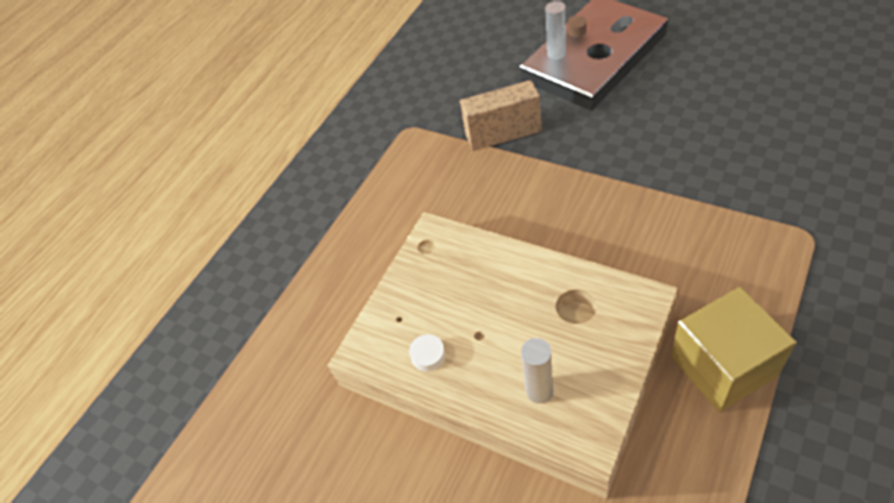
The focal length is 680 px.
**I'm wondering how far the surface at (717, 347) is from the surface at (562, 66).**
26 cm

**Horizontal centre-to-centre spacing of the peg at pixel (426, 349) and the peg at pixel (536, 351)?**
6 cm

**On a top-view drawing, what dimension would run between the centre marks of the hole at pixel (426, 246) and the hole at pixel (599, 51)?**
22 cm

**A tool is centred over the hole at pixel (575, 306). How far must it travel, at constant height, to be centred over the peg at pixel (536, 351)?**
5 cm

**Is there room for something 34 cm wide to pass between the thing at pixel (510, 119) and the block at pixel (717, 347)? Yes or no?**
no

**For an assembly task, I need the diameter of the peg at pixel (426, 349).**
2 cm

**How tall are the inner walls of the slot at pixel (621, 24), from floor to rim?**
1 cm

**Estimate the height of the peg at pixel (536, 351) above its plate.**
4 cm

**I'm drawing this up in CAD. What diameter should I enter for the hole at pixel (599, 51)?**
2 cm

